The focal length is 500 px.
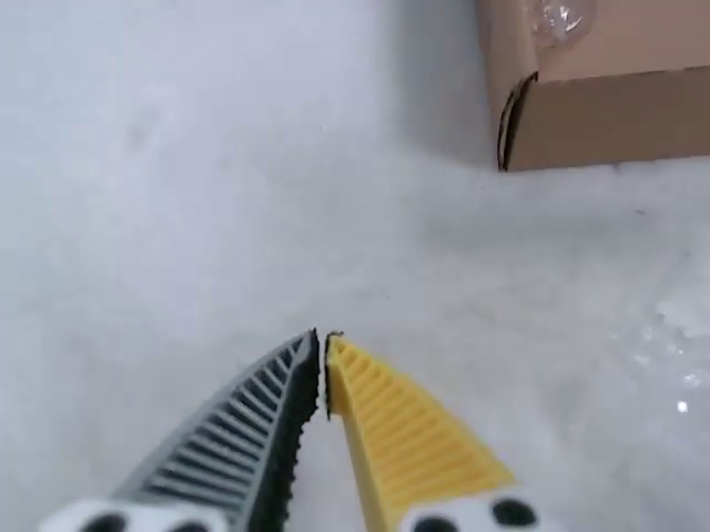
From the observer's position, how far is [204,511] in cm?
7.5

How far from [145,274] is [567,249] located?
5.93 inches

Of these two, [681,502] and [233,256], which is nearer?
[681,502]

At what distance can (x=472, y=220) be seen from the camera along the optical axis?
17.7 cm

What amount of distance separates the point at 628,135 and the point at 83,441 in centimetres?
20.4

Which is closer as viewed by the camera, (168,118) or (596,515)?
(596,515)

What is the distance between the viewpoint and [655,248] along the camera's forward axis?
0.164 meters

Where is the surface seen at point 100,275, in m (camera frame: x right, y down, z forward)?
(-0.097, 0.004, 0.190)

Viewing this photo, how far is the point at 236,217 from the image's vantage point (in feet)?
0.624

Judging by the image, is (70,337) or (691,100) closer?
(691,100)

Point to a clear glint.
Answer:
(554,19)

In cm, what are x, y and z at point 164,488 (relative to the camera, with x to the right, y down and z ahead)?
(-3.0, 3.5, 8.0)

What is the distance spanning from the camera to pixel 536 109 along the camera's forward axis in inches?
5.69

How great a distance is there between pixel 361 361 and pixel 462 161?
10.1 cm

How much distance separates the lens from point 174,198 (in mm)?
197

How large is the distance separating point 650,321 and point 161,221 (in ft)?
0.574

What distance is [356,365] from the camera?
0.372ft

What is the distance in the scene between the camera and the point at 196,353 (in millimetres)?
174
